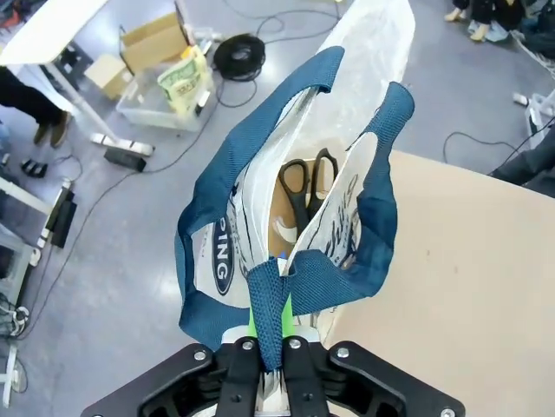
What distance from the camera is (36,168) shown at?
1690mm

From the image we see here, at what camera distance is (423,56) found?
1635mm

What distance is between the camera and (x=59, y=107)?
1.83m

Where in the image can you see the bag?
(216,261)

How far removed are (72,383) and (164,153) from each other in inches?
54.00

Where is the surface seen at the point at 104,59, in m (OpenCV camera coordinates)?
(-1.233, -1.134, 1.696)

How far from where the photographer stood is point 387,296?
45.9 cm

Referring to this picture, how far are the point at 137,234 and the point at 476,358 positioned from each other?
58.57 inches

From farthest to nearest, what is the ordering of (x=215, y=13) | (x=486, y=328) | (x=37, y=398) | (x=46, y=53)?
(x=215, y=13)
(x=37, y=398)
(x=46, y=53)
(x=486, y=328)

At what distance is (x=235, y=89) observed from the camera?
64.60 inches

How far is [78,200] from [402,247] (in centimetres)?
180.4

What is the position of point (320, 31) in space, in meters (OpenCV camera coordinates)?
(0.229, -1.218, 1.714)

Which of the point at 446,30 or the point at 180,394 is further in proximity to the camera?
the point at 446,30

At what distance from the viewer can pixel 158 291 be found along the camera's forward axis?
4.429 feet

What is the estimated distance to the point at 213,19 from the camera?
191.9cm

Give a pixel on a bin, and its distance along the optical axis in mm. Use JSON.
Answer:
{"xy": [155, 104], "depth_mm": 1611}

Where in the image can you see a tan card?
(283, 210)

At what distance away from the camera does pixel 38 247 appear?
4.951 feet

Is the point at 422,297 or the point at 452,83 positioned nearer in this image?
the point at 422,297

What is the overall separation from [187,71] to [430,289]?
5.016ft
